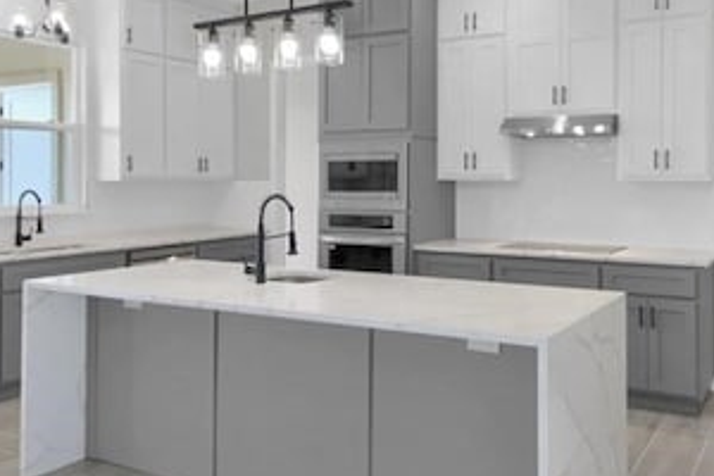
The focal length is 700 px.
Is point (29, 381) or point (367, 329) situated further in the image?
point (29, 381)

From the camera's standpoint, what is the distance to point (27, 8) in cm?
536

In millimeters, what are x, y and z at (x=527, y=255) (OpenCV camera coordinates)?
(1073, 107, 4325)

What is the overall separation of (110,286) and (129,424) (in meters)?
0.78

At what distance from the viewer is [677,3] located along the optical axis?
13.3ft

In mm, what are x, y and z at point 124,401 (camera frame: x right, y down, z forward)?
(-1038, 732, 3509)

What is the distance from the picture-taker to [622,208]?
4.62m

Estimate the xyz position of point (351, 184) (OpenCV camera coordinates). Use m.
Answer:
(-0.02, -0.39, 5.04)

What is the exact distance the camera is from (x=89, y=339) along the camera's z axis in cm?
363

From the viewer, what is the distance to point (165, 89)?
5989 mm

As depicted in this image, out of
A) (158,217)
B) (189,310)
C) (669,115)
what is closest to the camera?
(189,310)

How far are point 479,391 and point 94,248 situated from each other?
347 cm

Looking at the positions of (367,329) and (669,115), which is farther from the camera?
(669,115)

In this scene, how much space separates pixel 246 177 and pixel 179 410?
3573 millimetres

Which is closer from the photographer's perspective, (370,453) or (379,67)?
(370,453)

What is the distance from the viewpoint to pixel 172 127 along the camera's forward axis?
19.9 feet

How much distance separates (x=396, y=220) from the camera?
4862 mm

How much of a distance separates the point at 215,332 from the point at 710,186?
3151mm

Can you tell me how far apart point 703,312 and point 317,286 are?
2313 millimetres

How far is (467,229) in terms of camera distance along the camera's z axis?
527cm

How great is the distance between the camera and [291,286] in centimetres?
299

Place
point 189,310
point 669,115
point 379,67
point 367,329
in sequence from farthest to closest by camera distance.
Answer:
point 379,67 > point 669,115 > point 189,310 > point 367,329

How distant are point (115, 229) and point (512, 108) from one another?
339 cm
